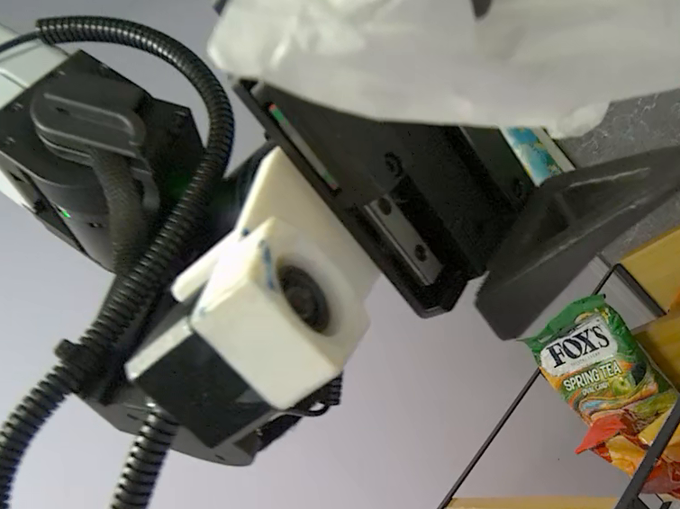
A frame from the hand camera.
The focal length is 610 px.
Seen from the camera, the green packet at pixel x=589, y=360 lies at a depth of 19.3 in.
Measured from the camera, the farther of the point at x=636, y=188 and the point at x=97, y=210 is the point at x=97, y=210.
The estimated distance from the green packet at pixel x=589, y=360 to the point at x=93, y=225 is 15.2 in.
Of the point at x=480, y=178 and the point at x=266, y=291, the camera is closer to the point at x=266, y=291.
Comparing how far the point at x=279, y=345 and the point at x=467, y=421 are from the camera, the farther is the point at x=467, y=421.
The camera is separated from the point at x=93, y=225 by 11.5 in.
